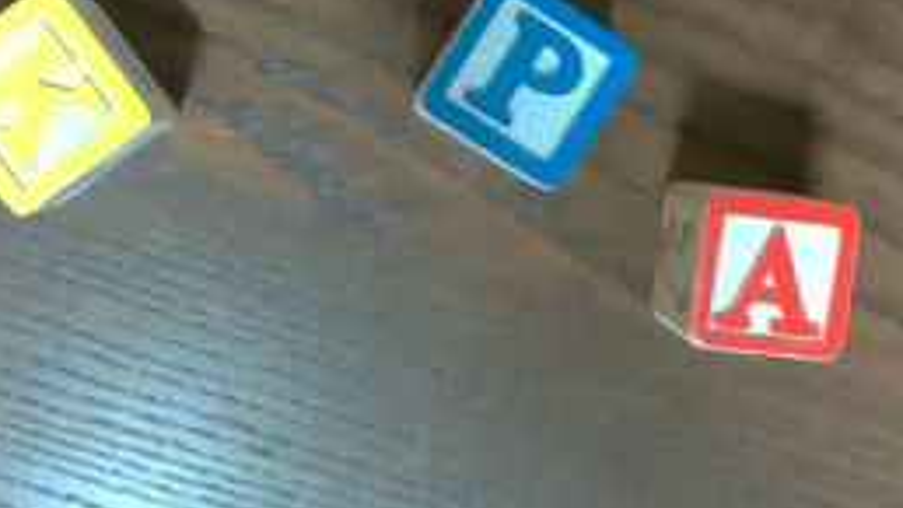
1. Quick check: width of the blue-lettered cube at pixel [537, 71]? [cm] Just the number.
3.1
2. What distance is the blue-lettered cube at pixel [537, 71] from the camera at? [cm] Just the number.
20.3
